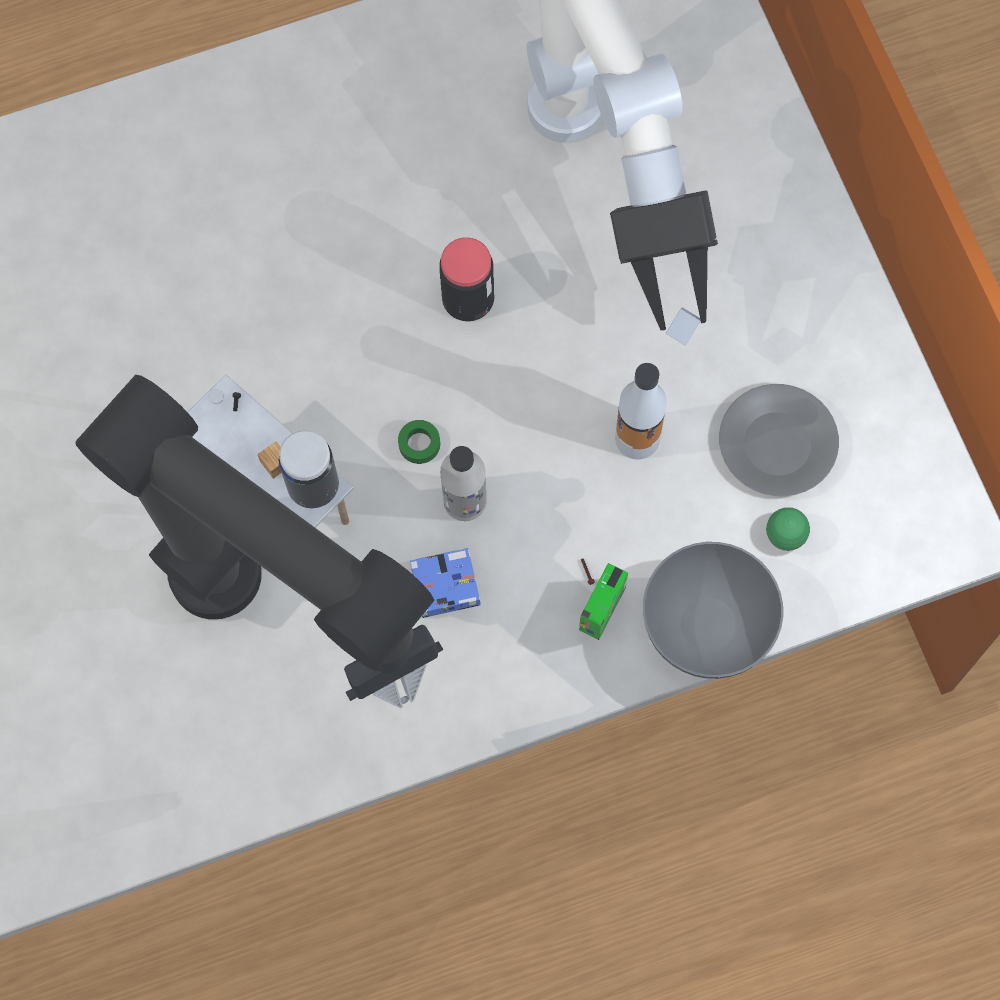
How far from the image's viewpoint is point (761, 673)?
349.8 cm

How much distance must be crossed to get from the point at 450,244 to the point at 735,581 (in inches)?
22.79

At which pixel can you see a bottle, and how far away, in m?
[463,484], 2.669 m

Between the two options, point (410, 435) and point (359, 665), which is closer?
point (359, 665)

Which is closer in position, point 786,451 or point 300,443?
point 300,443

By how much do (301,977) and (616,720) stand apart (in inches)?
25.77

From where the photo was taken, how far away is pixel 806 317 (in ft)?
9.452

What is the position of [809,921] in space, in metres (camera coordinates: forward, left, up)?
(3.369, -0.494, -0.673)

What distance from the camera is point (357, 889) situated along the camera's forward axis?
11.127ft

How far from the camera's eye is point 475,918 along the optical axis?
3375 millimetres

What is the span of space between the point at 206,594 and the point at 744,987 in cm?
122.3

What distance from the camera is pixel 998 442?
2.804 meters

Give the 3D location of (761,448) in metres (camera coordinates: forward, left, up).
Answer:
(2.817, -0.349, 0.069)

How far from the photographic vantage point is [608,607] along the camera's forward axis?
2679 millimetres

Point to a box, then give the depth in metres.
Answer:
(447, 581), 2.737 metres

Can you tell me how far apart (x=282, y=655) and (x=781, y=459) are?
709mm

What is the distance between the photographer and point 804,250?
9.557 ft

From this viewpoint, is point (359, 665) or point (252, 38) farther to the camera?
point (252, 38)

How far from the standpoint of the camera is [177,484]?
2.284m
